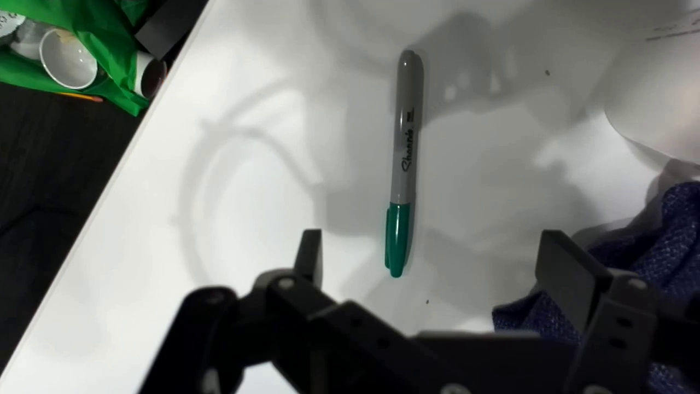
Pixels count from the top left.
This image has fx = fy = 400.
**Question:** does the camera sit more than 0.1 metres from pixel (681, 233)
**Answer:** yes

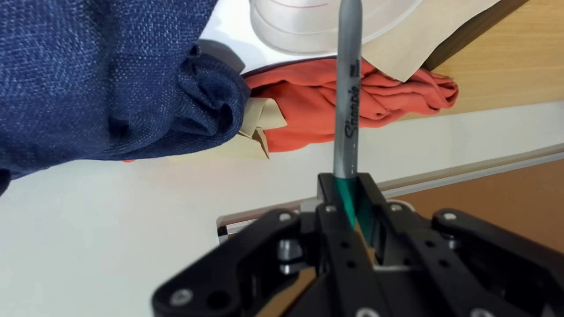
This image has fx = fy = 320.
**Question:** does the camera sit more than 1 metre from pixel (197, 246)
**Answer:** no

